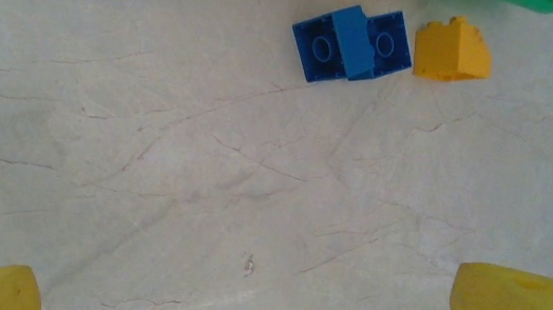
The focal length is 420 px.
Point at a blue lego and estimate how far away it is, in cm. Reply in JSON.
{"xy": [354, 44], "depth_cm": 19.7}
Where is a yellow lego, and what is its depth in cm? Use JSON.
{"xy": [451, 50], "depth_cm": 24.3}
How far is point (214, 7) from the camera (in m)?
0.20
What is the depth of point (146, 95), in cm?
18.1
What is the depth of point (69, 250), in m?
0.17
